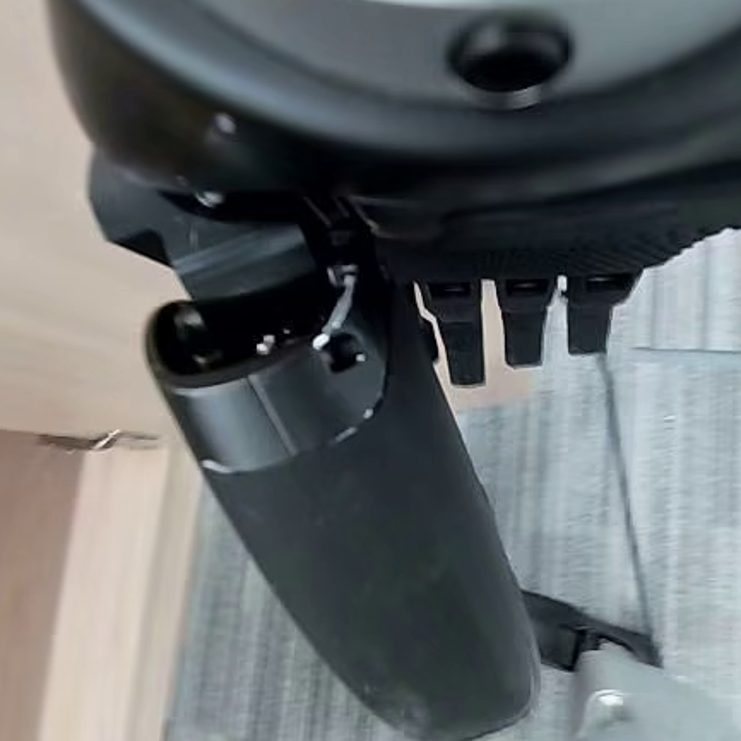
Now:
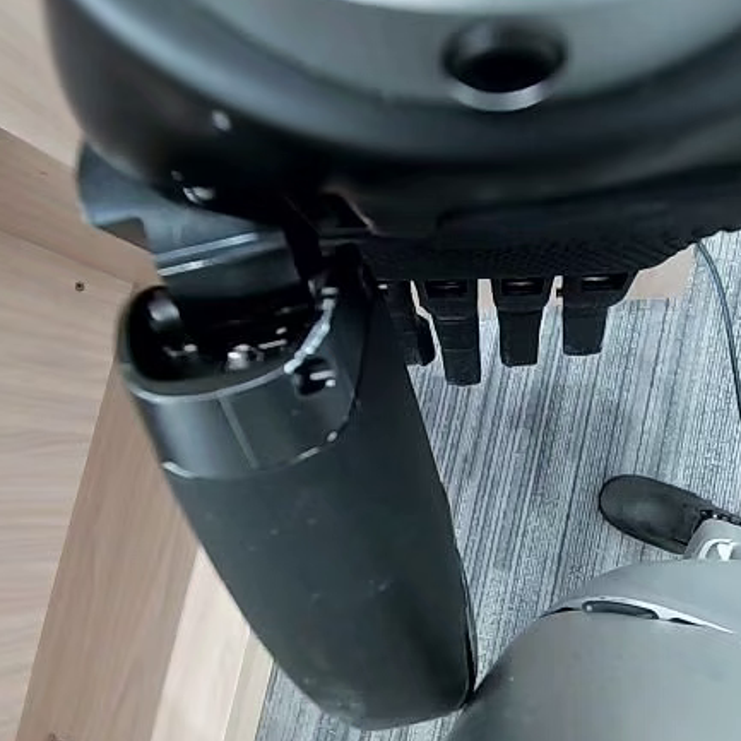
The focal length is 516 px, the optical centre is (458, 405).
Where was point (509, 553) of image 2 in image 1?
hidden
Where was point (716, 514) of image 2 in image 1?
[591, 633]
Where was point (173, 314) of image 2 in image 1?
on the gripper
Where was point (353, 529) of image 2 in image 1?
on the gripper
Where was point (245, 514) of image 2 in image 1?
on the gripper
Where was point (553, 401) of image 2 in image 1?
hidden
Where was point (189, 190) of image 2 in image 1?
on the gripper
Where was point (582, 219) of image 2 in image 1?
on the gripper
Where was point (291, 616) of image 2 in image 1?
on the gripper
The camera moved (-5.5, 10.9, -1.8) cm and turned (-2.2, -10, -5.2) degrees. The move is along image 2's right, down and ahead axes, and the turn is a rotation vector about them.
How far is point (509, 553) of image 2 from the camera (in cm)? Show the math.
Match in image 1: hidden, so can't triangulate
Depth by eye ≈ 57.8 cm
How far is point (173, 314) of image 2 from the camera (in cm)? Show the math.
Match in image 1: it moves with the camera, so can't triangulate
Depth by eye ≈ 6.4 cm
